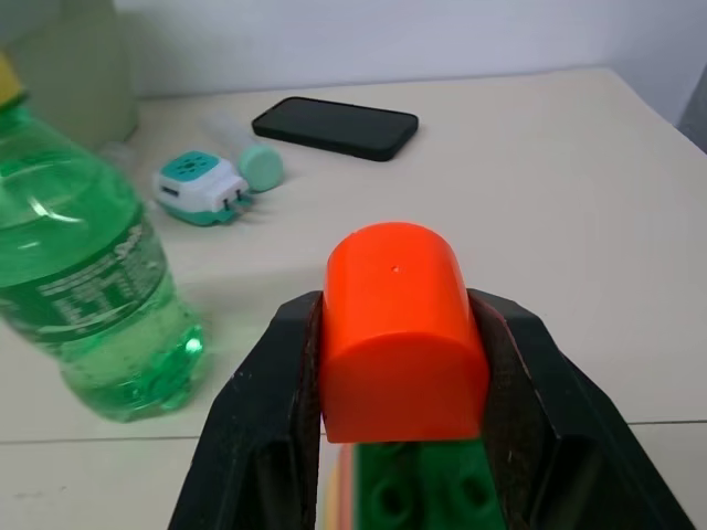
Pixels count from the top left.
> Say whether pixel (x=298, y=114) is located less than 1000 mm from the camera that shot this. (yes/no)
yes
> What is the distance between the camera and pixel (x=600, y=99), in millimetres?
I'd say 433 mm.
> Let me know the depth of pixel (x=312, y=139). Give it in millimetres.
About 402 mm.
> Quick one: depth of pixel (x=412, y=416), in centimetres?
Depth: 8.4 cm.
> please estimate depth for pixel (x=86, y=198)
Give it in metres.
0.148 m, roughly.
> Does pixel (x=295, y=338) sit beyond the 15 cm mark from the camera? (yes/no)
no
